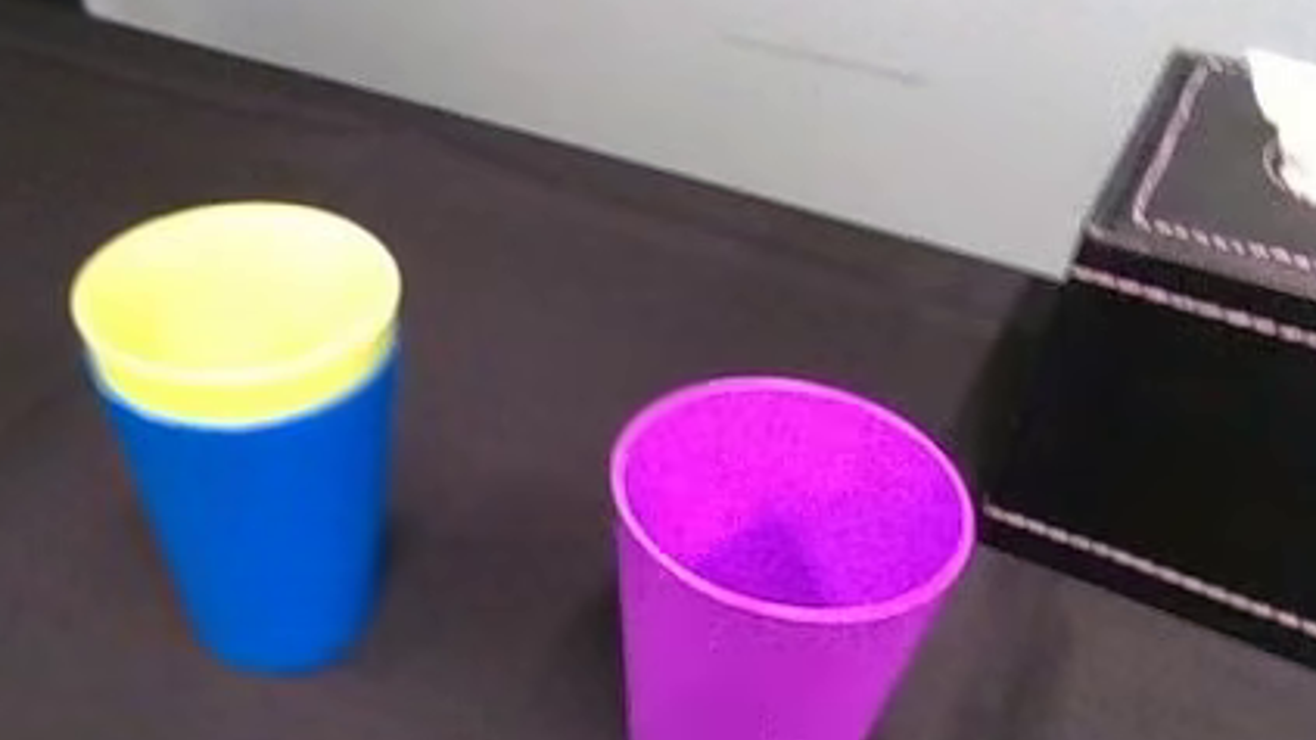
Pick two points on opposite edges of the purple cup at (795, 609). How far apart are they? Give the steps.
Real size ≈ 5.6 cm
Endpoints: (624, 621), (940, 599)
Apparent size = √((940 - 624)² + (621 - 599)²) = 317 px
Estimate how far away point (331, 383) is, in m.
0.23
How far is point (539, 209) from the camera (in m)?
0.46
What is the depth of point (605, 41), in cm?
76.6
